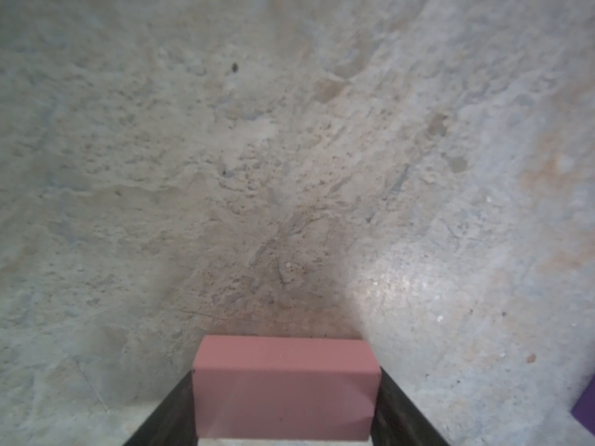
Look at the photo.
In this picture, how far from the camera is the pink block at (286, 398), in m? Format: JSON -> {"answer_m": 0.075}
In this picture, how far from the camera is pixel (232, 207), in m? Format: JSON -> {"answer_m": 0.079}
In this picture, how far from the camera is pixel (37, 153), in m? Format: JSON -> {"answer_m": 0.070}
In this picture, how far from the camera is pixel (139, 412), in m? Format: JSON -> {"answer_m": 0.092}
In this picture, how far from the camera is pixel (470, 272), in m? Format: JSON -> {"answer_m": 0.091}
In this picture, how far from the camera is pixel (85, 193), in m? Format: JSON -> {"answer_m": 0.074}
